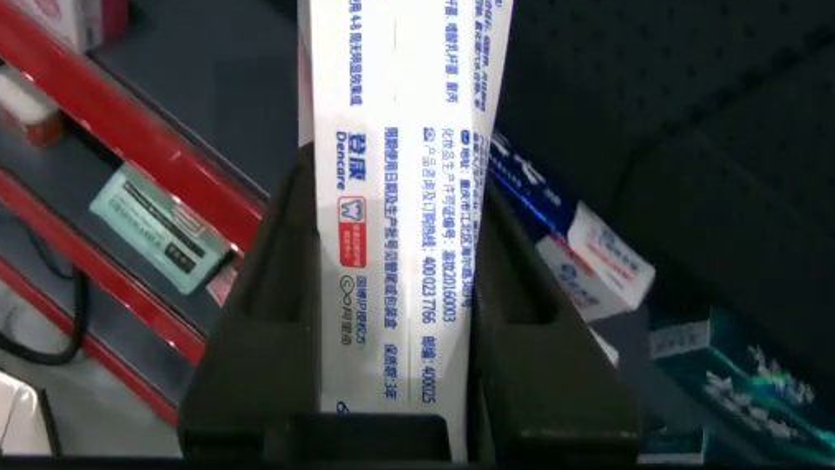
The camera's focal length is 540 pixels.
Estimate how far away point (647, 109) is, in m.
0.49
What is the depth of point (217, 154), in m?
0.35
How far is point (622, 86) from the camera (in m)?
0.49
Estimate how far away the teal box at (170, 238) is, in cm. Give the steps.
Real span ≈ 17.7 cm
Edge pixels: (107, 185), (211, 273)
Span in pixels = √((211 − 107)² + (273 − 185)²) = 136 px
Distance = focal length × real span / span in pixels = 540 × 17.7 / 136 = 70.3 cm
